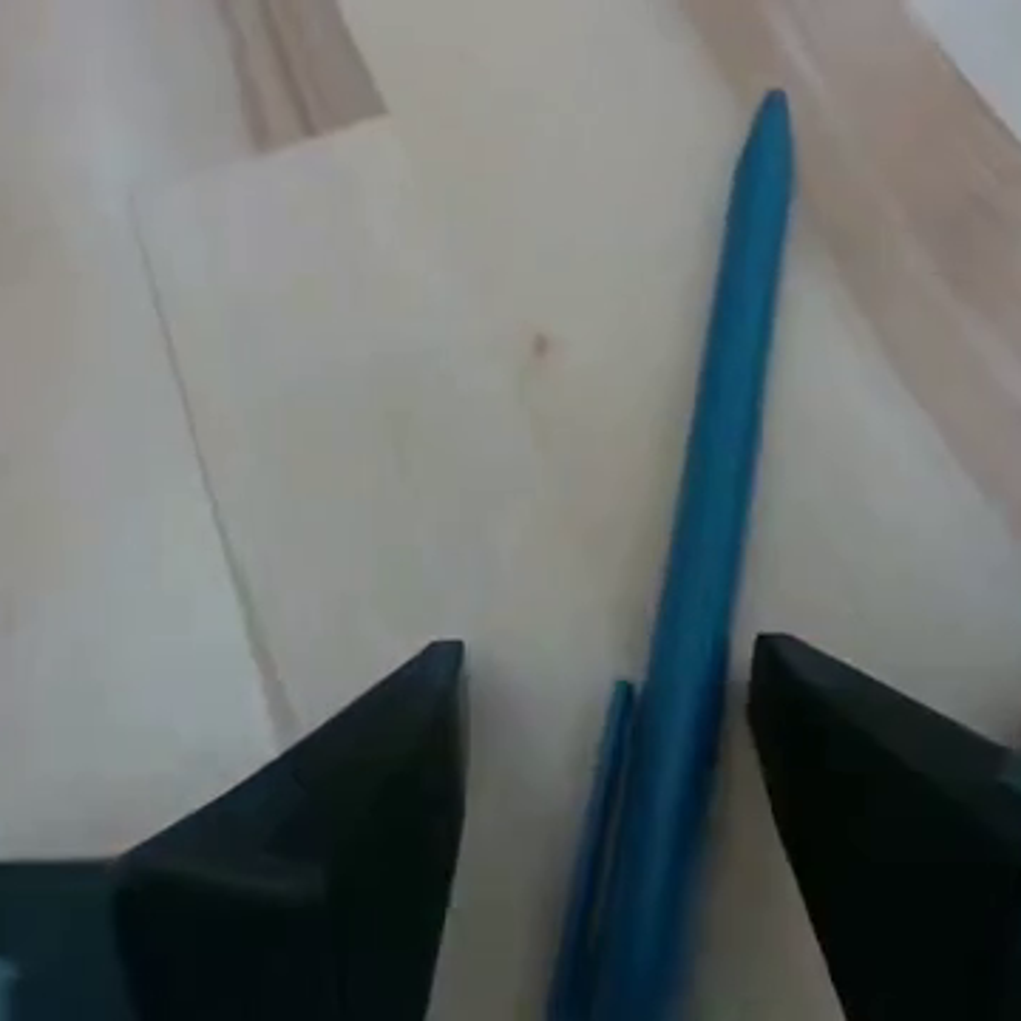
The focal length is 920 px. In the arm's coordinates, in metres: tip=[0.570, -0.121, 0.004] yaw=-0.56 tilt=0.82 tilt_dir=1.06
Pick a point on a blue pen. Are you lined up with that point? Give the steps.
Blue pen: pixel (710, 540)
Going straight down, the gripper lands at: (607, 680)
Error right in the image ≈ 0.012 m
Error up in the image ≈ 0.012 m
Image right, in the arm's axes = (cos(yaw), sin(yaw)) = (cos(-0.56), sin(-0.56)) = (0.847, -0.531)
Image up, in the arm's axes = (-sin(yaw), cos(yaw)) = (0.531, 0.847)
Move = error right * image right + error up * image up = 0.012 * (0.847, -0.531) + 0.012 * (0.531, 0.847) = (0.017, 0.004) m
New position = tip + move = (0.570, -0.121) + (0.017, 0.004) = (0.587, -0.117) m
Distance to move = sqrt(0.017^2 + 0.004^2) = 0.017 m
Lined up (within 0.02 m)? 0.017 < 0.02, so yes
